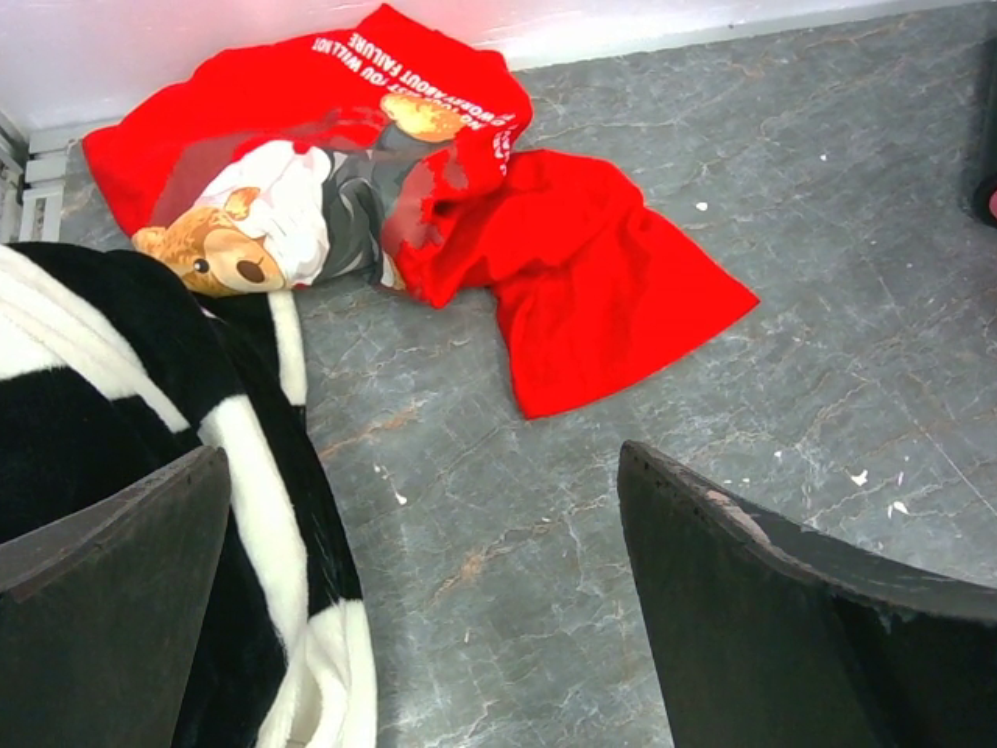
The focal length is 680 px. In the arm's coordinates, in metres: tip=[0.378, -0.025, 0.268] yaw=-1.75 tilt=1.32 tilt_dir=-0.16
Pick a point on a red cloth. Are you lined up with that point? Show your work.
Red cloth: pixel (527, 225)
Where the gripper would land, going straight down: (467, 601)
Error right in the image: about 0.046 m
Error up in the image: about 0.216 m
Image right, in the arm's axes = (cos(yaw), sin(yaw)) = (cos(-1.75), sin(-1.75)) = (-0.178, -0.984)
Image up, in the arm's axes = (-sin(yaw), cos(yaw)) = (0.984, -0.178)
Move = error right * image right + error up * image up = 0.046 * (-0.178, -0.984) + 0.216 * (0.984, -0.178) = (0.204, -0.084) m
Goal = tip + move = (0.378, -0.025) + (0.204, -0.084) = (0.582, -0.109) m
Distance to move = sqrt(0.204^2 + (-0.084)^2) = 0.221 m
Lined up (within 0.02 m)? 0.221 >= 0.02, so no
